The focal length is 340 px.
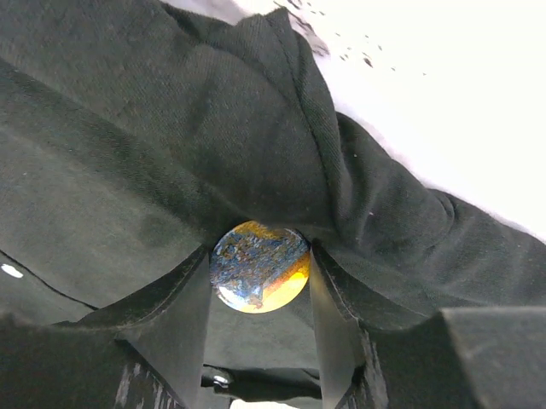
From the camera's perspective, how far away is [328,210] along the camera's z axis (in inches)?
4.89

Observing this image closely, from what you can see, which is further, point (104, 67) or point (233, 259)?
point (233, 259)

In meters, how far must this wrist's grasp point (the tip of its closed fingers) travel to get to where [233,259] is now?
0.019

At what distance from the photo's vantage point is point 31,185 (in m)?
0.142

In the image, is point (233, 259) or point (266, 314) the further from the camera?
point (266, 314)

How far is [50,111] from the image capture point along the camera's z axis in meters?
0.112

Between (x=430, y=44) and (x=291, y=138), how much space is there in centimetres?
4.6

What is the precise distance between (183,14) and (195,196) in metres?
0.065

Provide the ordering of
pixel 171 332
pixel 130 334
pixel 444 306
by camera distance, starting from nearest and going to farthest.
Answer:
pixel 130 334
pixel 171 332
pixel 444 306

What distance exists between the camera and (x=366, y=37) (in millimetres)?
82

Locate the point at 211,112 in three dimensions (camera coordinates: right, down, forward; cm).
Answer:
(-1.9, -2.8, 9.9)

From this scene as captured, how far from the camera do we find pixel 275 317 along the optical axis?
0.193 meters

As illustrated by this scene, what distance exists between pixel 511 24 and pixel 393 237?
0.075 m

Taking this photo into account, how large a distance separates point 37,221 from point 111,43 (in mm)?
114

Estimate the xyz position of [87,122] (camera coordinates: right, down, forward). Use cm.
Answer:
(-6.4, -2.9, 11.3)

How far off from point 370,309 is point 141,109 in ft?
0.274

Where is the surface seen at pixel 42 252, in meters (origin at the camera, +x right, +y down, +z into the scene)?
(-0.128, 0.025, 0.182)

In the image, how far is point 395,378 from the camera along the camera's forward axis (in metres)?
0.052

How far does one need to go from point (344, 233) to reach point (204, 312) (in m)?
0.060

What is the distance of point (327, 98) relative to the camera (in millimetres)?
95

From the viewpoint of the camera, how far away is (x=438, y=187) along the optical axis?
112 millimetres

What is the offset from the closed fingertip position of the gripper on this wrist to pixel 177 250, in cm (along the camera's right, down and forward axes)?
(-4.0, 0.1, 0.7)

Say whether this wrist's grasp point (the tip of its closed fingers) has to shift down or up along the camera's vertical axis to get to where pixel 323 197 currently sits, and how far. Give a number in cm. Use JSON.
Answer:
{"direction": "up", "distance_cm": 2.3}

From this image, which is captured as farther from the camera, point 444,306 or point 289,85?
point 444,306

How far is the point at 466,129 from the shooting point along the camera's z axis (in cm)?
9.5

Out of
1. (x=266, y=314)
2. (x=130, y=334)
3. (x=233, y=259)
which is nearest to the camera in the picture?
(x=130, y=334)

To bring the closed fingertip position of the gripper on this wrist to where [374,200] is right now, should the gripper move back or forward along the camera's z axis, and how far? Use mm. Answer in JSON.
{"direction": "back", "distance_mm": 33}
